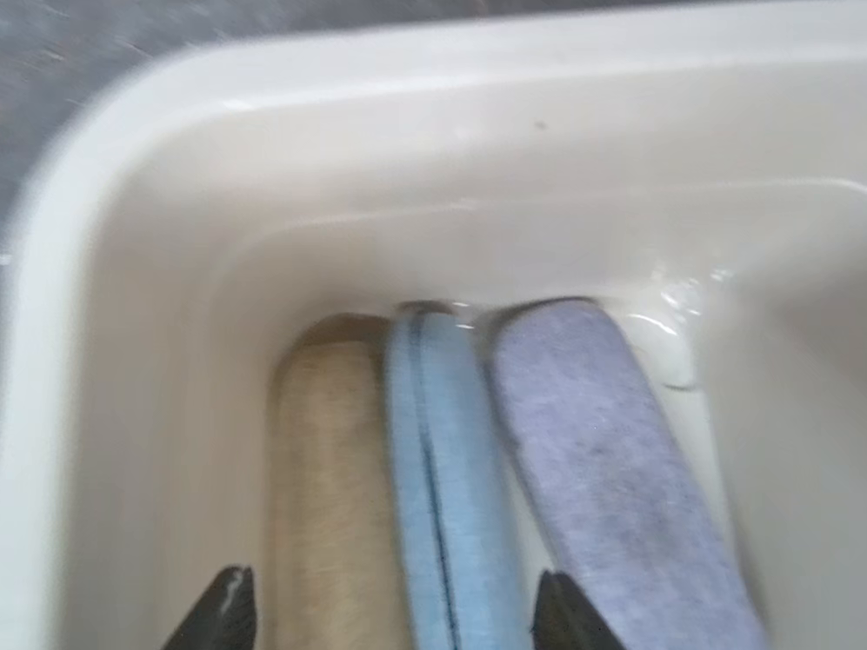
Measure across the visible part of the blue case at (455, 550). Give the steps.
Physical span ≈ 3.8 cm
Opposite edges: (403, 557), (516, 542)
Span in pixels = sqrt((516 - 403)^2 + (557 - 542)^2) = 114 px
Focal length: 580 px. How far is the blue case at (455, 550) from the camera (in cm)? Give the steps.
Distance from the camera = focal length * physical span / span in pixels = 580 * 3.8 / 114 = 19.3 cm
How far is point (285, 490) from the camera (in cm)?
19.7
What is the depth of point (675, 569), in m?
0.205
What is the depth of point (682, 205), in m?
0.170
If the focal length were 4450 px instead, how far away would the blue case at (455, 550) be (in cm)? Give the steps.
Distance from the camera = focal length * physical span / span in pixels = 4450 * 3.8 / 114 = 148.3 cm
